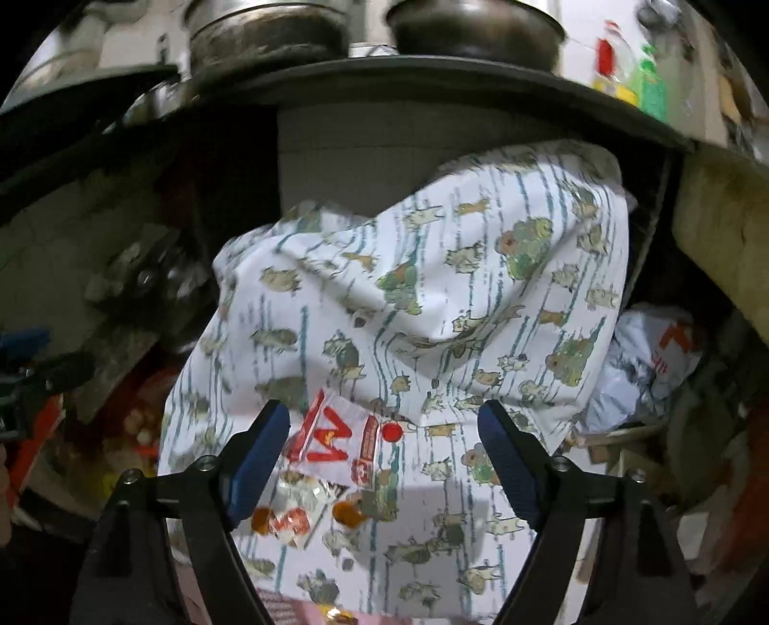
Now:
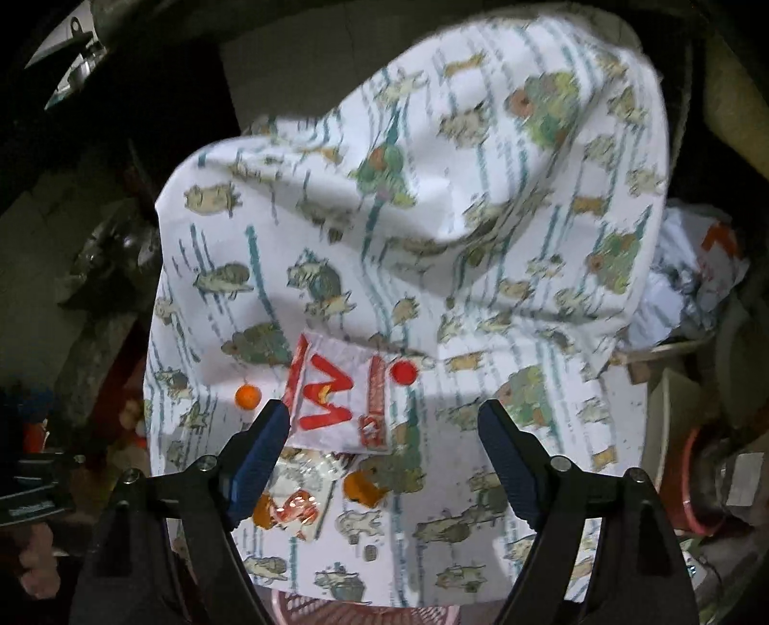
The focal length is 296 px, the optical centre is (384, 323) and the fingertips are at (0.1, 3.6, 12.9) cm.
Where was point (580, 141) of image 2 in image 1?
[549, 270]
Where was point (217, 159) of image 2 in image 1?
[290, 252]
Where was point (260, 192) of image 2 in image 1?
[315, 282]
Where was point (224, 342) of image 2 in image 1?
[259, 383]
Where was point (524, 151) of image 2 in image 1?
[501, 281]
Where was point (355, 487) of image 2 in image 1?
[342, 512]
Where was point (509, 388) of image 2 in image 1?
[473, 453]
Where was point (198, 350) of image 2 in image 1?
[234, 384]
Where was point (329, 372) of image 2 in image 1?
[335, 422]
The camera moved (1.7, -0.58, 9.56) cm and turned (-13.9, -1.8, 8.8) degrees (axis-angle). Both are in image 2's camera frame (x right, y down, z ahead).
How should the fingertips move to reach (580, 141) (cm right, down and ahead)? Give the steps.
Same point in image 1: (549, 270)
Lens distortion: too large to triangulate
Depth by eye ≈ 17.7 cm
Right of the camera ≈ 17.0 cm
Down from the camera ≈ -15.8 cm
Offset = (right, down, depth) - fingertips = (17.0, -15.8, 17.7) - (0.1, 3.6, 12.9) = (16.9, -19.4, 4.8) cm
Between the fingers? no
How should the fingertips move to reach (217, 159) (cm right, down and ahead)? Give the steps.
Same point in image 1: (290, 252)
Lens distortion: too large to triangulate
Depth by eye ≈ 15.7 cm
Right of the camera ≈ -11.5 cm
Down from the camera ≈ -11.4 cm
Offset = (right, down, depth) - fingertips = (-11.5, -11.4, 15.7) - (0.1, 3.6, 12.9) = (-11.6, -15.0, 2.8) cm
Between the fingers? no
